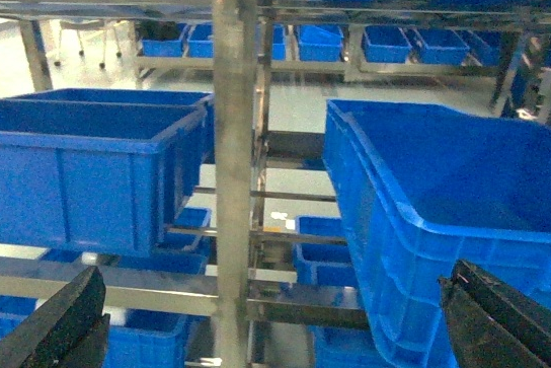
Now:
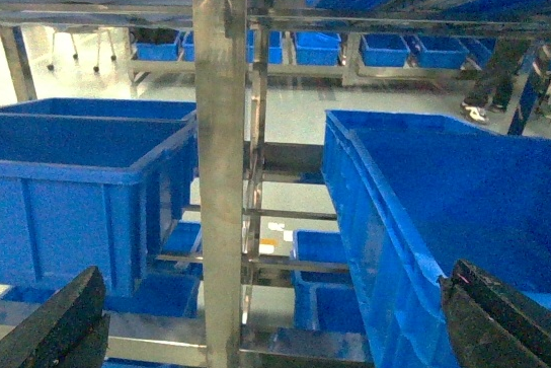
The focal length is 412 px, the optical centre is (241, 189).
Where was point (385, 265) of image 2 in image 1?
[375, 223]
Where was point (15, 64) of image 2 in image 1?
[33, 57]
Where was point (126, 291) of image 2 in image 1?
[145, 251]
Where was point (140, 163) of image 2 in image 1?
[159, 136]
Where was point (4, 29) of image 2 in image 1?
[24, 23]
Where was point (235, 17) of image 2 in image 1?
[247, 3]
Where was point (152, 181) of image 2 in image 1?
[169, 154]
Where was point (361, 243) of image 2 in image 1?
[356, 212]
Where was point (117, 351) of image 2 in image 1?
[136, 303]
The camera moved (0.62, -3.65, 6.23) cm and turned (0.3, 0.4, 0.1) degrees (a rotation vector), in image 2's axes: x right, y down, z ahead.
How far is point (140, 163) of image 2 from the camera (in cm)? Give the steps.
Match in image 1: (159, 136)
Lens distortion: small
Without the rotation = (159, 136) rotated by (-0.3, -0.4, -0.1) degrees = (156, 138)
Disparity in y = 138 - 163 = -25 px
Pixels from centre = 138 - 189 = -51 px
Depth = (focal length * move down - pixels from centre * move ahead) / disparity = (412 * (-3.65) - (-51) * 6.23) / (-25) = (-1503.8 - (-317.73)) / (-25) = -1186.07 / (-25) = 47.4 cm
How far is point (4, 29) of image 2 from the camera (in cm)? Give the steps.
Match in image 1: (24, 23)
Lens distortion: small
Without the rotation = (24, 23) rotated by (-0.3, -0.4, -0.1) degrees = (20, 25)
Disparity in x = 20 - 4 = 16 px
Pixels from centre = 20 - 241 = -221 px
Depth = (focal length * move right - pixels from centre * move ahead) / disparity = (412 * 0.62 - (-221) * 6.23) / 16 = (255.44 - (-1376.83)) / 16 = 1632.27 / 16 = 102.0 cm
